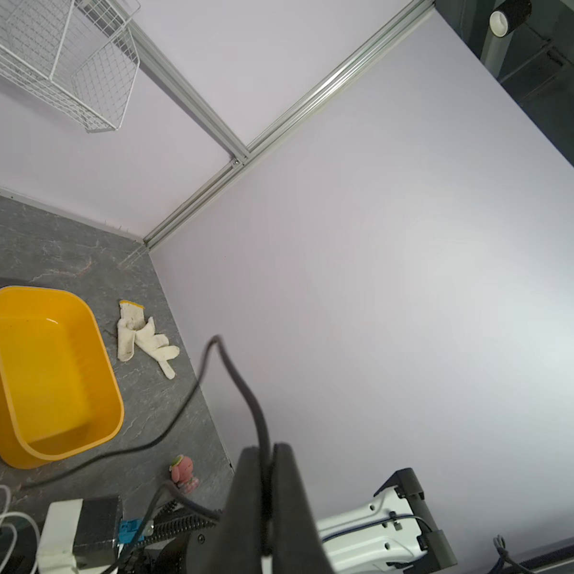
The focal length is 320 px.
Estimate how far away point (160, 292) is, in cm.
90.5
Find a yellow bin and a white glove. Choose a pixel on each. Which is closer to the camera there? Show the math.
Yellow bin: pixel (53, 397), depth ~ 50.4 cm
White glove: pixel (130, 324), depth ~ 72.3 cm
Compare the depths: 50.4 < 72.3
Closer to the camera: yellow bin
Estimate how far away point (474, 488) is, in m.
0.634
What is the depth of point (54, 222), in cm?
71.2
